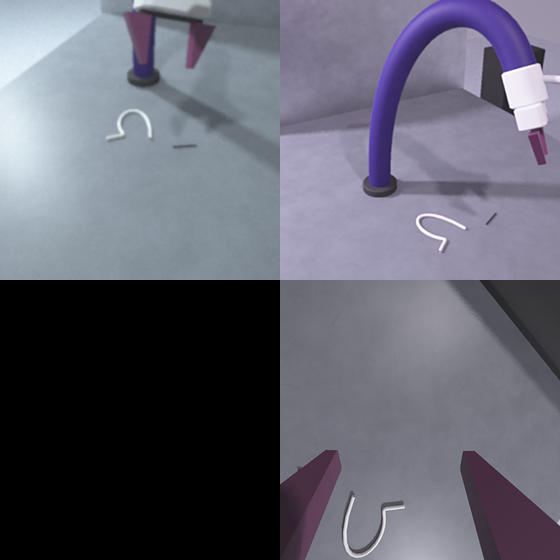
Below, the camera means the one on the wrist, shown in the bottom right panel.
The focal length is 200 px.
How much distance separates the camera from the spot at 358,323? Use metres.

roughly 0.306 metres

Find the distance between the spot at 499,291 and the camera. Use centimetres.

roughly 43.1 centimetres

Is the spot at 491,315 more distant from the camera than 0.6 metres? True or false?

false

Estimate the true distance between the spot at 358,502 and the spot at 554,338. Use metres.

roughly 0.515 metres

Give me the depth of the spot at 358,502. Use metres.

roughly 0.342 metres

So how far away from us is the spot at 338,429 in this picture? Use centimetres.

roughly 31.7 centimetres

